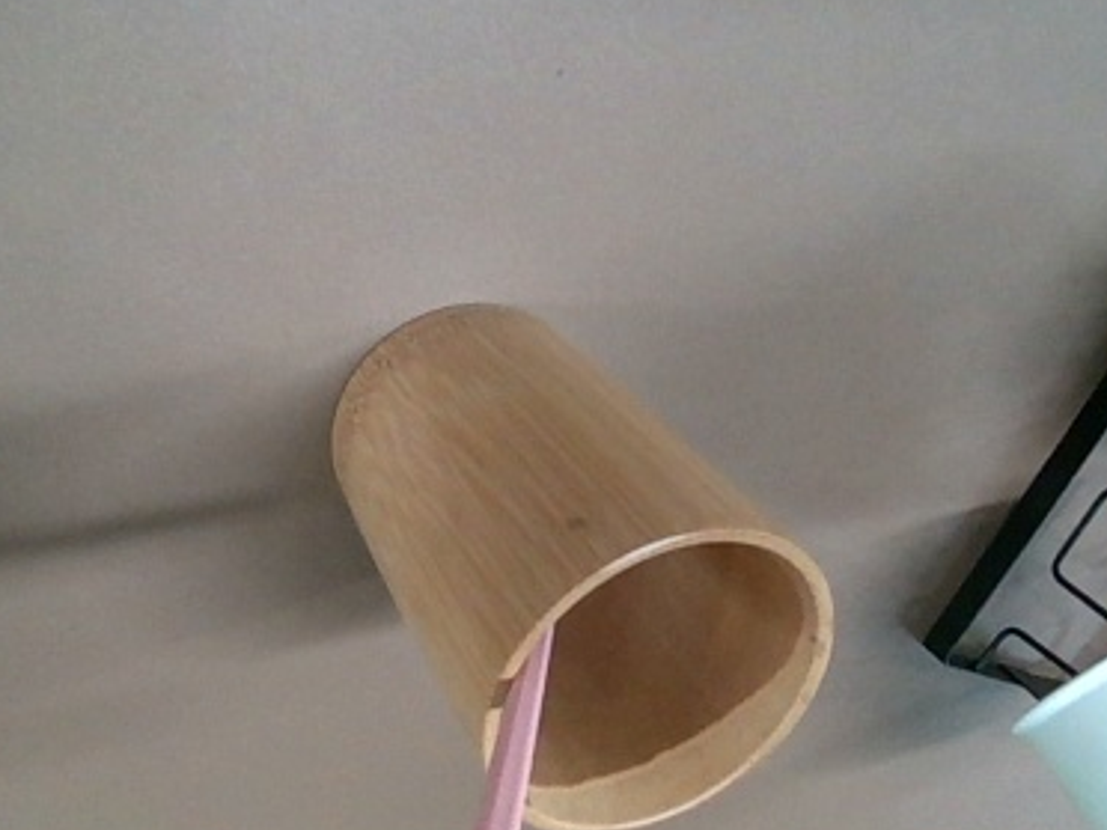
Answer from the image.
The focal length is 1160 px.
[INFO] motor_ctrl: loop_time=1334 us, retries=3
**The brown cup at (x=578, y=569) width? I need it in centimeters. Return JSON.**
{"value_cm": 7.3}

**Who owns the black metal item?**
I can't tell who owns it from the photo.

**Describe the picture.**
A wooden cylindrical cup is on a plain grey surface, with a pink pointed object at its rim, and a black-framed item and part of a pale blue-green object at the right.

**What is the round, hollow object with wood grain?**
A wooden cup or holder.

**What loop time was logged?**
The logged loop time was 1334 us.

